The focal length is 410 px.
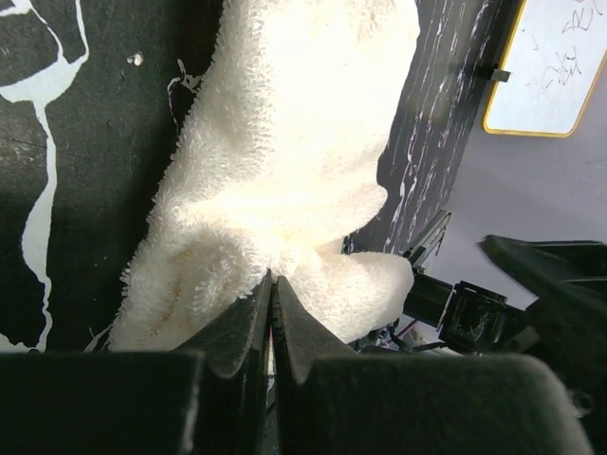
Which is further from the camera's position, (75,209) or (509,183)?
(509,183)

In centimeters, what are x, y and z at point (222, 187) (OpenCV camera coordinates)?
(-2.4, -1.2, 12.0)

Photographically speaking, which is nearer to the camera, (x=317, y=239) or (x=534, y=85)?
(x=317, y=239)

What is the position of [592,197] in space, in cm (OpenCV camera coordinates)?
(46.0, -4.8, 68.4)

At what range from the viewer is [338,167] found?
177 millimetres

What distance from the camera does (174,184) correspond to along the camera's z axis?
0.113 metres

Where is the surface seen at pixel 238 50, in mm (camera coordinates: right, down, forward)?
(-17, -47, 108)

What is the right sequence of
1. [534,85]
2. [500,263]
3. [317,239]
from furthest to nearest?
1. [534,85]
2. [500,263]
3. [317,239]

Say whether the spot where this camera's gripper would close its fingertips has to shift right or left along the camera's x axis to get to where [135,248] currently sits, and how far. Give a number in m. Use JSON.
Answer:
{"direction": "left", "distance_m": 0.036}

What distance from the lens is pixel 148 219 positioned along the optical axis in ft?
0.378

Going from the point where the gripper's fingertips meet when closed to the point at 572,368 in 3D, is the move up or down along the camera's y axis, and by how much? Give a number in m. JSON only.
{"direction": "down", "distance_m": 0.056}

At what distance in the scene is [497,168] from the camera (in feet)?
2.434

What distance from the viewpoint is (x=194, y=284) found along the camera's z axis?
4.60 inches

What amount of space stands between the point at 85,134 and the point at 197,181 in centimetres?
3.3

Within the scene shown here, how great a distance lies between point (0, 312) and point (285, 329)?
0.063 metres

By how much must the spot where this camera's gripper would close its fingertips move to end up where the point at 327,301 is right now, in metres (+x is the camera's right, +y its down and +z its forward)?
(0.022, 0.009, 0.015)

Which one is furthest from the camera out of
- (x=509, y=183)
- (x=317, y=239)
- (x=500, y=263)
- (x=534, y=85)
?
(x=509, y=183)

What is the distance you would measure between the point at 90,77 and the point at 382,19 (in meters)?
0.117

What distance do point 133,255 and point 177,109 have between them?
4.4cm

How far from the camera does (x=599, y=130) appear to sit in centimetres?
65.7

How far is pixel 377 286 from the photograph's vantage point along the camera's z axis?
7.67 inches

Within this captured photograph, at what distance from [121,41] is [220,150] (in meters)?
0.037

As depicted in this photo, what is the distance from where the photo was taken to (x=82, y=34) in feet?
0.270

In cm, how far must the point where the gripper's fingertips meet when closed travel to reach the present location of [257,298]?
3.4

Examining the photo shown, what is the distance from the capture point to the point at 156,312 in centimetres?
11.7

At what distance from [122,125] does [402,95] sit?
24.1 cm

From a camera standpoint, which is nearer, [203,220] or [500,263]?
[203,220]
